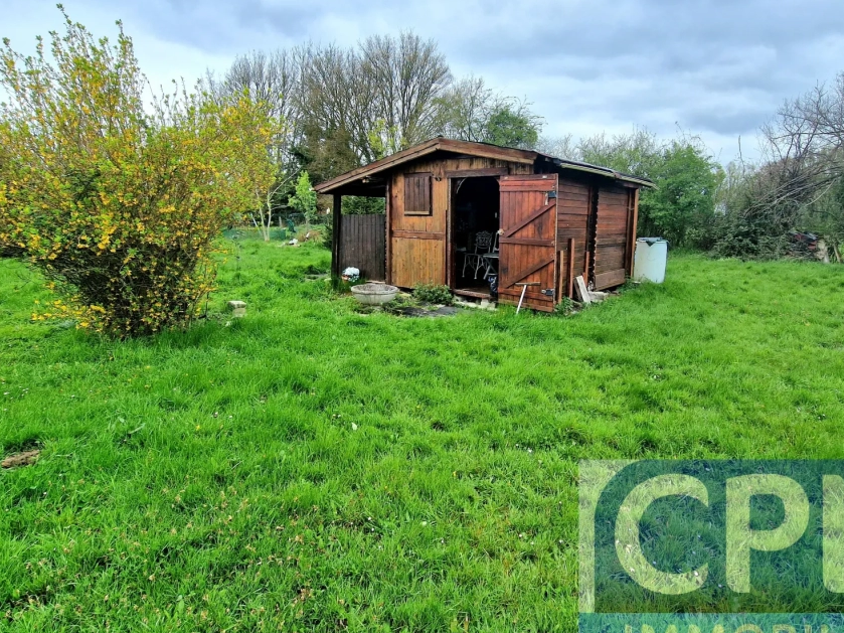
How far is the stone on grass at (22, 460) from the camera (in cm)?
254.5
